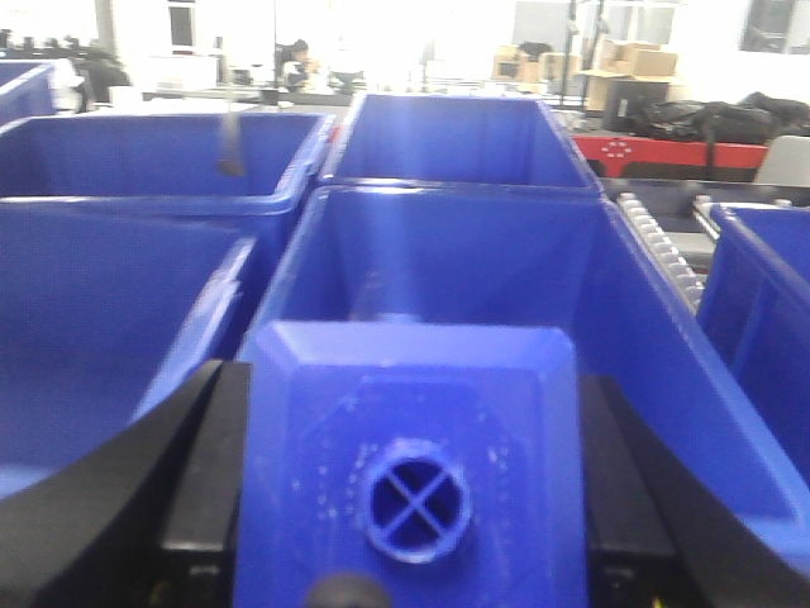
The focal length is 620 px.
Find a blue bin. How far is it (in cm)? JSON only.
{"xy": [398, 139], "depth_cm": 114.8}
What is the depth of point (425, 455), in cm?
7.7
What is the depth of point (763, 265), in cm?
60.7
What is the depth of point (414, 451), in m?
0.077
